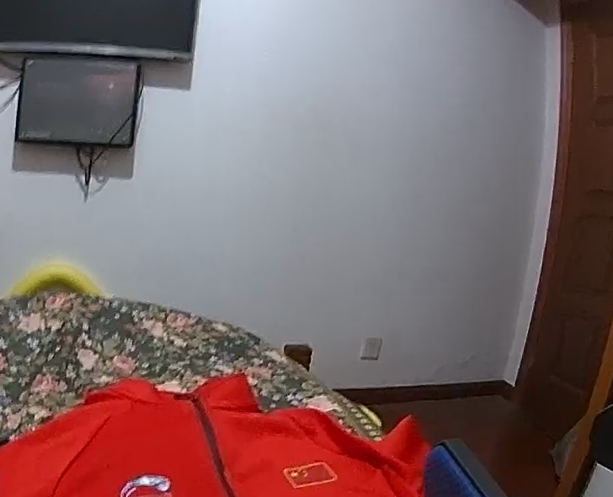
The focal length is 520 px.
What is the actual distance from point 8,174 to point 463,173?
181.3cm

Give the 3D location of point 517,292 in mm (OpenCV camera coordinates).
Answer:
(1062, 194, 2427)

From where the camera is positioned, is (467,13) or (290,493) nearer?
(290,493)

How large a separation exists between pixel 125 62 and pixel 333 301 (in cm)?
119.6

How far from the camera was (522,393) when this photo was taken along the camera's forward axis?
232.4cm

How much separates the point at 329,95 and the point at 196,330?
46.19 inches

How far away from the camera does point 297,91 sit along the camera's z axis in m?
1.86

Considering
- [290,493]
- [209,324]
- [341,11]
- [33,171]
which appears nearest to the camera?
[290,493]

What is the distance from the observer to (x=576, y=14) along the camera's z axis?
2.06 m

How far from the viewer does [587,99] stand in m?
2.06

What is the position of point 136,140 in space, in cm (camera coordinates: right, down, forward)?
(-57.2, -38.1, 168.7)

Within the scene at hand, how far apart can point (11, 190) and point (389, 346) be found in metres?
1.64

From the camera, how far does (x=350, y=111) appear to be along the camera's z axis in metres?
1.95

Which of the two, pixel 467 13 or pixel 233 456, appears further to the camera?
pixel 467 13

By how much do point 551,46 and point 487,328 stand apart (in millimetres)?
1430

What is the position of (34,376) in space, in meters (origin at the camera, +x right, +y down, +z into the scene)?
(-0.445, 0.209, 0.746)

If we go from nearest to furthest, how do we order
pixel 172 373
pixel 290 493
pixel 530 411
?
pixel 290 493 → pixel 172 373 → pixel 530 411

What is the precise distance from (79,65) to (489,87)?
66.92 inches

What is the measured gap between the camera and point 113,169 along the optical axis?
1.67 metres

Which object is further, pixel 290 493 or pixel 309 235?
pixel 309 235

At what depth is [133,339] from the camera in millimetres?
946

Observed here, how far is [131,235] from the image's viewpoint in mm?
1738

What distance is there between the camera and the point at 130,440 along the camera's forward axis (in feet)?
1.88
